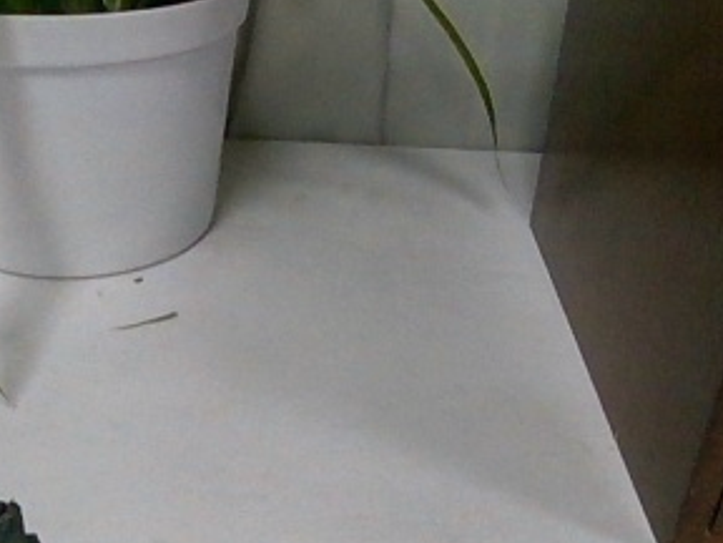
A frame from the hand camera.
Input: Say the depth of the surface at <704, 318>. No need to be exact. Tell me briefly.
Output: Roughly 12 inches from the viewpoint.
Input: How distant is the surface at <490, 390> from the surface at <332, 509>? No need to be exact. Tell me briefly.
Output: Around 4 inches, point to point.
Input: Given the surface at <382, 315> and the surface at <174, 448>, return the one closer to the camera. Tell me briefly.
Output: I'd say the surface at <174, 448>.
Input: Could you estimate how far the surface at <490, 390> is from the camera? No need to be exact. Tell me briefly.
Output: It's roughly 17 inches from the lens.
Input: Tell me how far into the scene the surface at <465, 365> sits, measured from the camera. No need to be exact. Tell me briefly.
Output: That's 17 inches.
